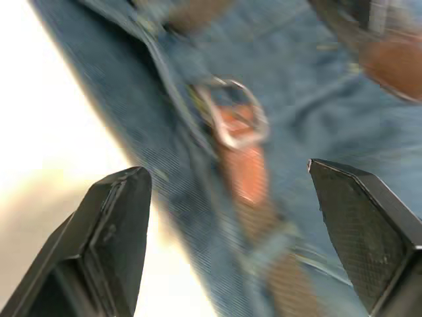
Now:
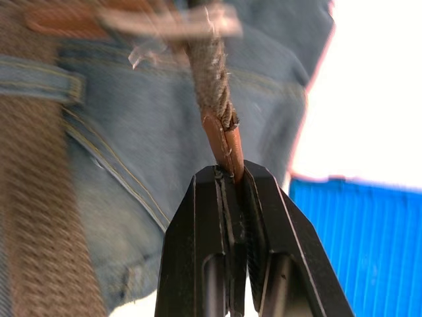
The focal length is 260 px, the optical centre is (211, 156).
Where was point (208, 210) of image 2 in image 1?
on the gripper
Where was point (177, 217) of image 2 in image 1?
on the gripper
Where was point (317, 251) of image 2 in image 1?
on the gripper
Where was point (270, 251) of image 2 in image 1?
on the gripper
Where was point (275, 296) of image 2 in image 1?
on the gripper
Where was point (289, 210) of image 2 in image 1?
on the gripper
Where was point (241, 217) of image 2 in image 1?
on the gripper
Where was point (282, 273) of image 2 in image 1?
on the gripper
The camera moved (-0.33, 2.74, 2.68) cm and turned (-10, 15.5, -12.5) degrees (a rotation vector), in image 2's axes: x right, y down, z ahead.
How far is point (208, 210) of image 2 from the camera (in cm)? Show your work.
Same point in image 1: it moves with the camera, so can't triangulate
Estimated depth ≈ 6.5 cm
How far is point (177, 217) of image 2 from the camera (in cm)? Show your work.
Same point in image 1: it moves with the camera, so can't triangulate
Estimated depth ≈ 6.5 cm
